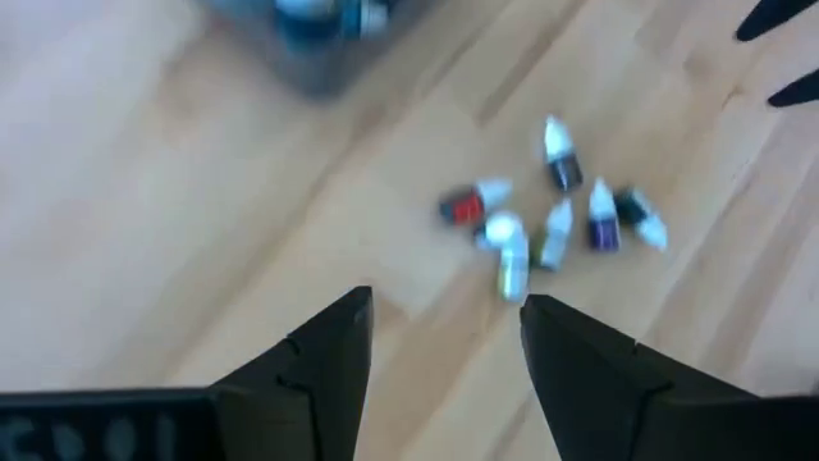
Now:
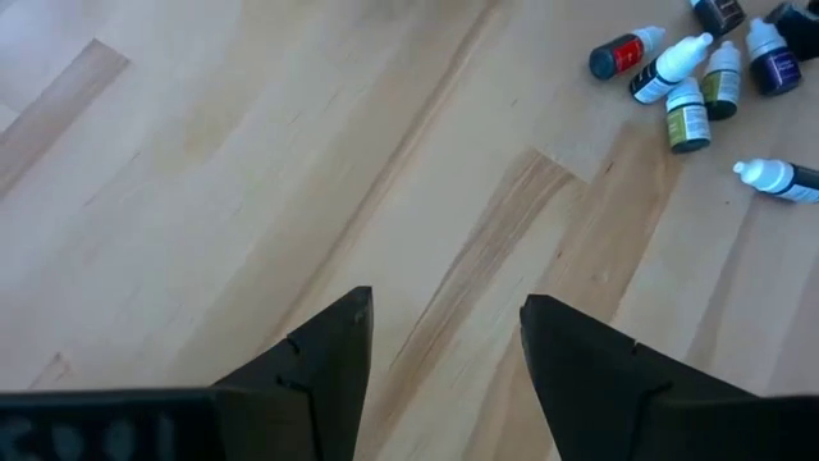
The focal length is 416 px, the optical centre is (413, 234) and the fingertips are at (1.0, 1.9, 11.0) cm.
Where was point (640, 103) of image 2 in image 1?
[478, 249]
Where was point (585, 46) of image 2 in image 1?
[436, 189]
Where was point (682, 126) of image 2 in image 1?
[503, 281]
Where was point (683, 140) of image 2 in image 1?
[504, 292]
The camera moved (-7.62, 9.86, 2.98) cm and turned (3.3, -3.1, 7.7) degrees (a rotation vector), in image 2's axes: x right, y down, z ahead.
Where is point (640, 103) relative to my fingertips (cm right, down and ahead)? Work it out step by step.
Match in image 1: (478, 249)
Lens distortion: small
With the camera's turn undone = (478, 249) rotated by (-3.3, 3.1, -7.7) degrees = (505, 263)
Parallax in y = 263 - 103 = 160 px
Pixels from centre = 263 - 234 = 29 px
Depth = (focal length * move down - pixels from centre * move ahead) / parallax = (416 * 9.86 - 29 * 2.98) / 160 = (4101.76 - 86.42) / 160 = 4015.34 / 160 = 25.1 cm
Right of the camera ~ 13.9 cm
Down from the camera ~ -8.0 cm
From the fingertips = (right, down, depth) - fingertips = (13.9, -8.0, 25.1) - (1.0, 1.9, 11.0) = (12.9, -9.9, 14.1) cm
Between the fingers? no
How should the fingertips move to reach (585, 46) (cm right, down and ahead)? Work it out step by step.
Match in image 1: (436, 189)
Lens distortion: small
With the camera's turn undone = (436, 189) rotated by (-3.3, 3.1, -7.7) degrees = (454, 209)
Parallax in y = 209 - 46 = 163 px
Pixels from centre = 209 - 234 = -25 px
Depth = (focal length * move down - pixels from centre * move ahead) / parallax = (416 * 9.86 - (-25) * 2.98) / 163 = (4101.76 - (-74.5)) / 163 = 4176.26 / 163 = 25.6 cm
Right of the camera ~ 10.7 cm
Down from the camera ~ -11.7 cm
From the fingertips = (right, down, depth) - fingertips = (10.7, -11.7, 25.6) - (1.0, 1.9, 11.0) = (9.7, -13.6, 14.6) cm
Between the fingers? no
